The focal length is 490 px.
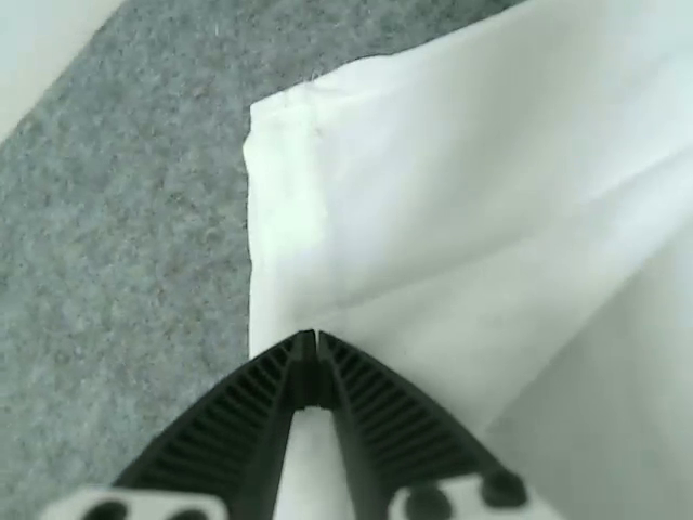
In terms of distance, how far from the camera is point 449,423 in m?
0.095

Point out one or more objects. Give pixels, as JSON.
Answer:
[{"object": "white shirt", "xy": [455, 163]}]

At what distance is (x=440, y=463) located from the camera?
0.284 ft

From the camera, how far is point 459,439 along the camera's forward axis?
91 mm

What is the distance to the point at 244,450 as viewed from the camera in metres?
0.089
